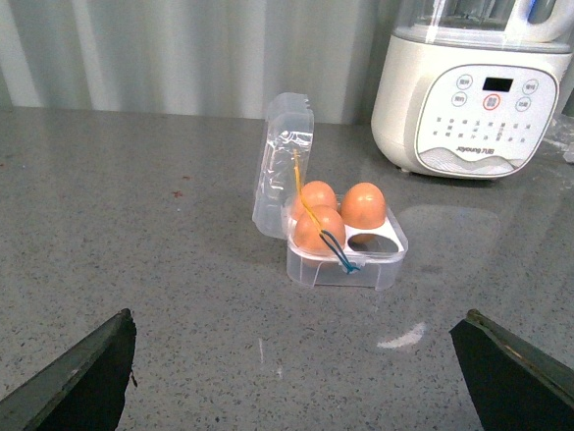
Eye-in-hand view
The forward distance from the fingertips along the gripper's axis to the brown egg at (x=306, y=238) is one hundred ninety-six millimetres.
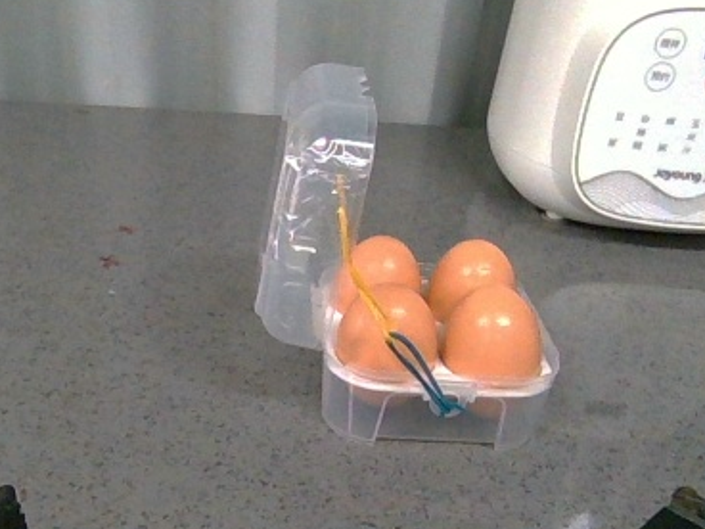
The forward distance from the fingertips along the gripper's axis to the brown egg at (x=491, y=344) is one hundred ninety-five millimetres.
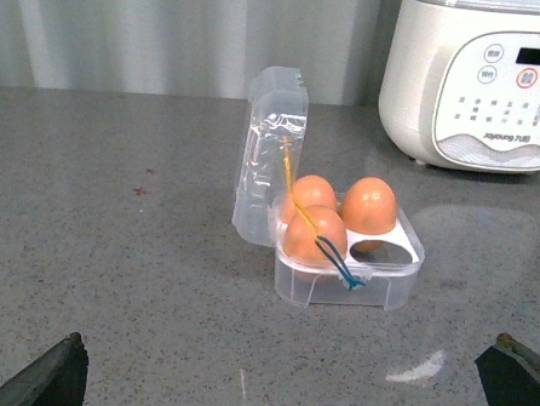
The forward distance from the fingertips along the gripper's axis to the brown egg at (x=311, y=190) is two hundred forty-three millimetres.
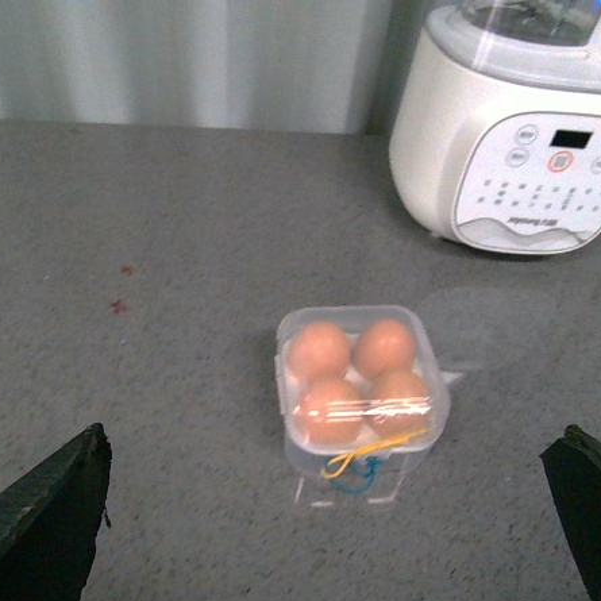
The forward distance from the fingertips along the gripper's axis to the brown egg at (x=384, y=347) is two hundred twenty-one millimetres.
